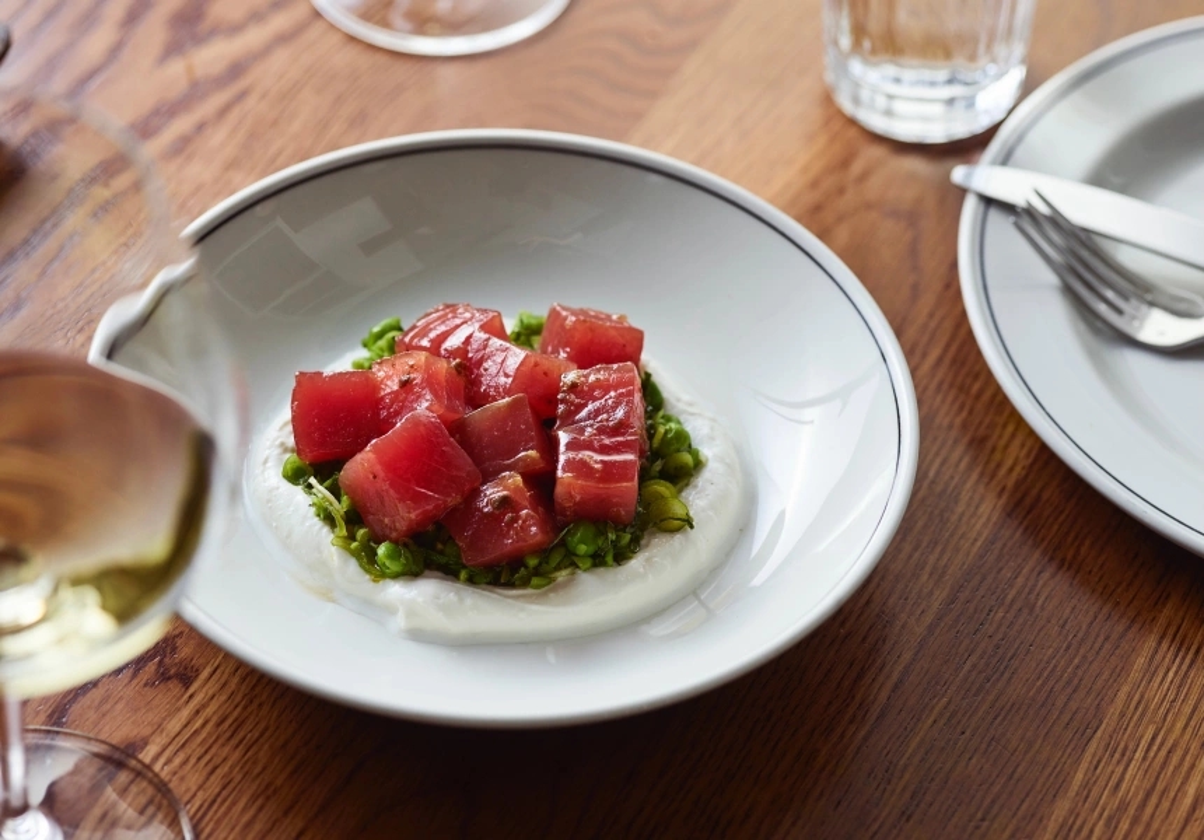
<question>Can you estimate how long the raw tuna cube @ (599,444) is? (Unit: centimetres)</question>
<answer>3.8 centimetres</answer>
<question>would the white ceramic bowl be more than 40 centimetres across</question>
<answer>No</answer>
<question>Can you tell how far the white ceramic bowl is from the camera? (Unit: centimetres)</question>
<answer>55.1 centimetres</answer>
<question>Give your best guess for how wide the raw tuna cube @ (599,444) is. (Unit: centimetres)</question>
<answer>2.2 centimetres</answer>
